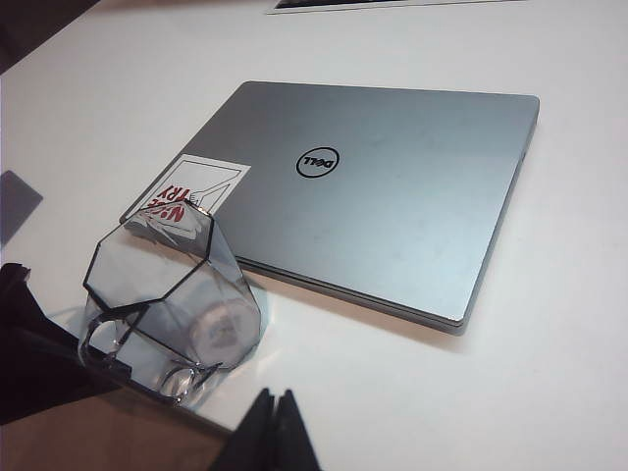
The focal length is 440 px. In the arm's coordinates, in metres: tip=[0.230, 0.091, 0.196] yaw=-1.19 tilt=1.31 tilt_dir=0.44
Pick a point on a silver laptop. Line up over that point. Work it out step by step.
Silver laptop: pixel (384, 185)
Spot straight below the gripper: below the image
Gap right in the image ≈ 0.022 m
Gap up in the image ≈ 0.236 m
Image right, in the arm's axes = (cos(yaw), sin(yaw)) = (cos(-1.19), sin(-1.19)) = (0.372, -0.928)
Image up, in the arm's axes = (-sin(yaw), cos(yaw)) = (0.928, 0.372)
Move = gap right · image right + gap up · image up = 0.022 · (0.372, -0.928) + 0.236 · (0.928, 0.372) = (0.227, 0.067) m
New position = tip + move = (0.230, 0.091) + (0.227, 0.067) = (0.457, 0.158) m
Length of the move = √(0.227² + 0.067²) = 0.237 m
Lined up before the move (within 0.02 m)? 0.237 ≥ 0.02, so no
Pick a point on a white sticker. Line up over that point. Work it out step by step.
White sticker: pixel (192, 192)
Spot straight below the gripper: below the image
Gap right in the image ≈ -0.156 m
Gap up in the image ≈ 0.275 m
Image right, in the arm's axes = (cos(yaw), sin(yaw)) = (cos(-1.19), sin(-1.19)) = (0.372, -0.928)
Image up, in the arm's axes = (-sin(yaw), cos(yaw)) = (0.928, 0.372)
Move = gap right · image right + gap up · image up = -0.156 · (0.372, -0.928) + 0.275 · (0.928, 0.372) = (0.197, 0.247) m
New position = tip + move = (0.230, 0.091) + (0.197, 0.247) = (0.427, 0.338) m
Length of the move = √(0.197² + 0.247²) = 0.316 m
Lined up before the move (within 0.02 m)? 0.316 ≥ 0.02, so no
